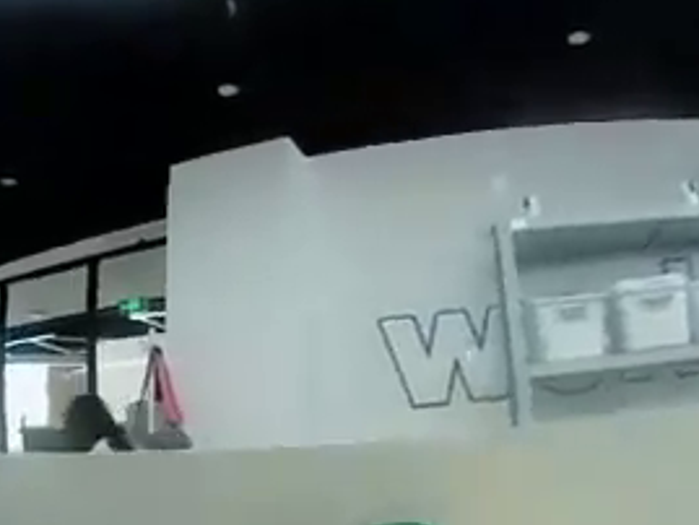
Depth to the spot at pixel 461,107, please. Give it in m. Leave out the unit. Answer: 2.766
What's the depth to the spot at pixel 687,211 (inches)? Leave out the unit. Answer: 76.8
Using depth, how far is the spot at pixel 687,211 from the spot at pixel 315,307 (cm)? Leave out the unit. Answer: 181.3
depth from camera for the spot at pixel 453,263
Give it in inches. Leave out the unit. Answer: 106.3
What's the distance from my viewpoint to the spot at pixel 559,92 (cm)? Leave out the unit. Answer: 259.5
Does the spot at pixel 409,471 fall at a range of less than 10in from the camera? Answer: yep
